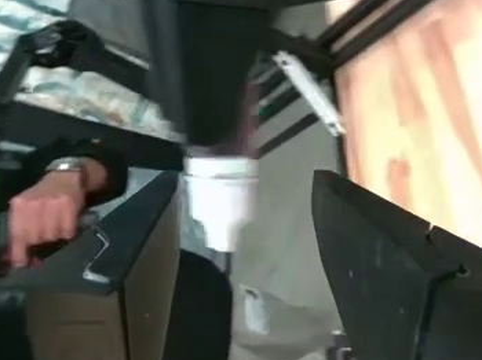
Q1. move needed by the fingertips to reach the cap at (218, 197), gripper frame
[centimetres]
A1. 0.9cm left, 0.2cm down, 0.2cm forward

